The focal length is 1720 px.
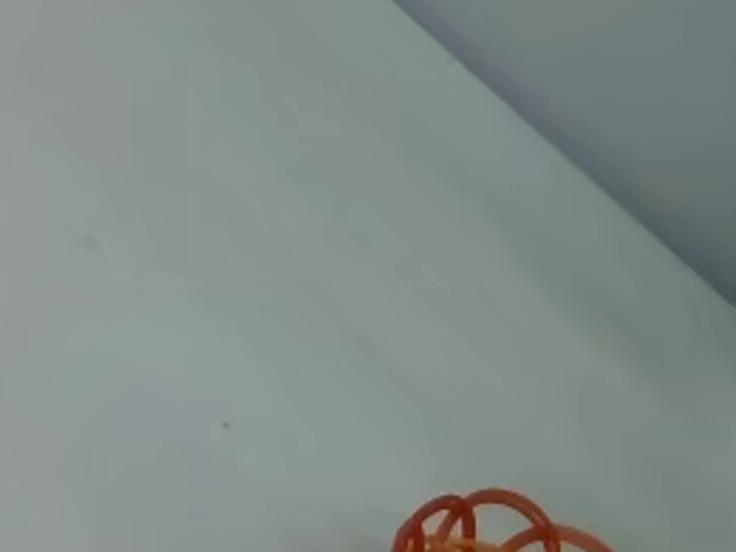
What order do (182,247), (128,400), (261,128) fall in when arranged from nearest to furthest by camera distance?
(128,400) → (182,247) → (261,128)

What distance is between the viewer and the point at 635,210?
87.9 centimetres

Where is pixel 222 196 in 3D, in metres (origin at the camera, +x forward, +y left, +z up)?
(0.616, 0.052, 0.028)

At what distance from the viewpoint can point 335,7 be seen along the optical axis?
2.790 ft

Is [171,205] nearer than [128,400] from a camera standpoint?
No

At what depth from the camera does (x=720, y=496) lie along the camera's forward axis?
26.30 inches

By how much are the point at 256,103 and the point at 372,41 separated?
161mm

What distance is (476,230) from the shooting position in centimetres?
73.4

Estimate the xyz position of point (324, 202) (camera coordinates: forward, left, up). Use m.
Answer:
(0.665, 0.017, 0.028)

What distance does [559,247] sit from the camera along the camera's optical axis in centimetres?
77.8

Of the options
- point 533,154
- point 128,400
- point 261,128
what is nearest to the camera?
point 128,400

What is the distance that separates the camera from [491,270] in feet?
2.328

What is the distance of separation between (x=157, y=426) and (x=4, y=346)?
0.157 feet

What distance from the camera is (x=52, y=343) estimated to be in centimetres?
48.2

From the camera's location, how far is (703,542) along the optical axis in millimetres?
628

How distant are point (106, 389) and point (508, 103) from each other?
0.457 m

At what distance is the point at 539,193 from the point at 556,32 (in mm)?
103

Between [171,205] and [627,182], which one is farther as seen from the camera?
[627,182]

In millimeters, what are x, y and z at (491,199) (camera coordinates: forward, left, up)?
(771, -55, 34)

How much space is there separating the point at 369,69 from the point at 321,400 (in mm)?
298

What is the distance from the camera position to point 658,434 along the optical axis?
0.679 metres

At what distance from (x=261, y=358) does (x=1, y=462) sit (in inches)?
5.22

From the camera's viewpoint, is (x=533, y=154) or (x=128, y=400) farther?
(x=533, y=154)
